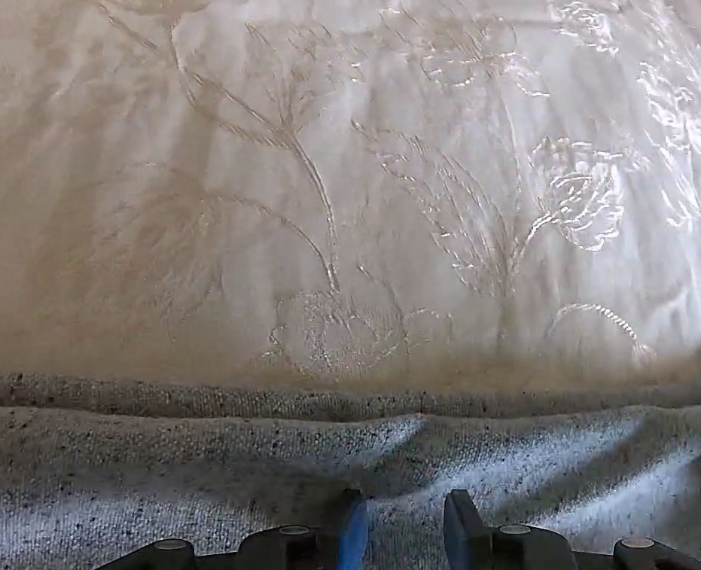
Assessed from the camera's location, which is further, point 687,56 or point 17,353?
point 687,56

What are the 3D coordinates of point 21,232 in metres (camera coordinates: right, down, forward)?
(-0.087, -0.017, 0.130)

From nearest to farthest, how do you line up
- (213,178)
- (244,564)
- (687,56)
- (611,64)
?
1. (244,564)
2. (213,178)
3. (611,64)
4. (687,56)

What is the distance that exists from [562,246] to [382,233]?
7.4 cm

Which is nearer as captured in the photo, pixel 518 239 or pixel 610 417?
pixel 610 417

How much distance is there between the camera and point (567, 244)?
0.200 m

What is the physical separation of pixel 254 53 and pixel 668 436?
0.623 ft

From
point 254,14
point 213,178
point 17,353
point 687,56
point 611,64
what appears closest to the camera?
point 17,353

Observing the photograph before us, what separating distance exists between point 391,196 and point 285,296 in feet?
0.164

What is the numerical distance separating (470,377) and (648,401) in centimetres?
8.4

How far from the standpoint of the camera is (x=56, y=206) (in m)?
0.136

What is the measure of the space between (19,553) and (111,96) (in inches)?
4.98

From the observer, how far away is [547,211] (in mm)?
201

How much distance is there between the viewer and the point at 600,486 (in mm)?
150

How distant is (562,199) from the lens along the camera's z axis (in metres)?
0.207

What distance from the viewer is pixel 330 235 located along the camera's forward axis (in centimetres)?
16.3

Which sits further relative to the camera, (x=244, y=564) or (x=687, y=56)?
(x=687, y=56)

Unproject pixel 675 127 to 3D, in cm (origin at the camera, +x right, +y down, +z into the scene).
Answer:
(17.9, -9.7, 27.0)

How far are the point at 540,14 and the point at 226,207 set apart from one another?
0.656 feet

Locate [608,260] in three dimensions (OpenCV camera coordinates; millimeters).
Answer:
(102, -12, 207)

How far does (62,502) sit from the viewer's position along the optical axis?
0.108 metres

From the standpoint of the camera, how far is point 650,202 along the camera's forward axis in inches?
9.16

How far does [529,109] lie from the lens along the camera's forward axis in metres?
0.219
